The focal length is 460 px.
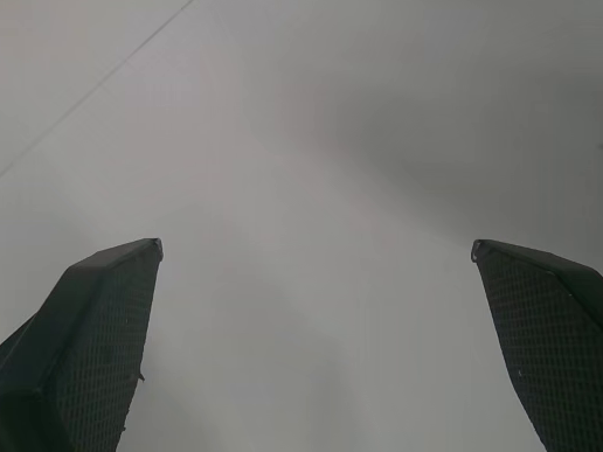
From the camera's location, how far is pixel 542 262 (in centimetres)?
8.1

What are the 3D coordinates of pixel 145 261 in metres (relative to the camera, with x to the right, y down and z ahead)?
(-0.031, 0.007, 0.090)

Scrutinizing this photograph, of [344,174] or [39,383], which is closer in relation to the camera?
[39,383]

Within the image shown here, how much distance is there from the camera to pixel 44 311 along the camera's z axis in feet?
0.211

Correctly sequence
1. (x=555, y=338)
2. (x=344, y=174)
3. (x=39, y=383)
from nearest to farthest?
(x=39, y=383), (x=555, y=338), (x=344, y=174)

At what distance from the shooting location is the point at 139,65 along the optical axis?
0.274 meters

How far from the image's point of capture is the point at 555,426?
0.077 metres

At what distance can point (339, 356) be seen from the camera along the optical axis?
175 mm

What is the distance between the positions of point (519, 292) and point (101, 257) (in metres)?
0.076

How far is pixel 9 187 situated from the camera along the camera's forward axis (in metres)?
0.268

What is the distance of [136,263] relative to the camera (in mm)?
84

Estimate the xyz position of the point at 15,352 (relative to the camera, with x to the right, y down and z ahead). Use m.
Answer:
(-0.038, 0.017, 0.058)

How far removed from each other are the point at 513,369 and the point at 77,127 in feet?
0.874

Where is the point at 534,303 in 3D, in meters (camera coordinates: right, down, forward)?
(0.041, 0.013, 0.082)

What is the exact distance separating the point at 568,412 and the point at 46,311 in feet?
0.264

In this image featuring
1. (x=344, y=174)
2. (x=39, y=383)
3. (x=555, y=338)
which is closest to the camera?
(x=39, y=383)

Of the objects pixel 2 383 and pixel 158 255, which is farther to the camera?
pixel 158 255

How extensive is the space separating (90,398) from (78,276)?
0.062 ft

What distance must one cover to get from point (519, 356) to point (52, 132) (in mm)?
281

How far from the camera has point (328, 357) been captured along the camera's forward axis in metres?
0.176

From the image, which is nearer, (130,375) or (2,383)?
(2,383)

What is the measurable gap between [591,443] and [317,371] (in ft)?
0.374

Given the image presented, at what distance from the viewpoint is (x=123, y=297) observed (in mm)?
76
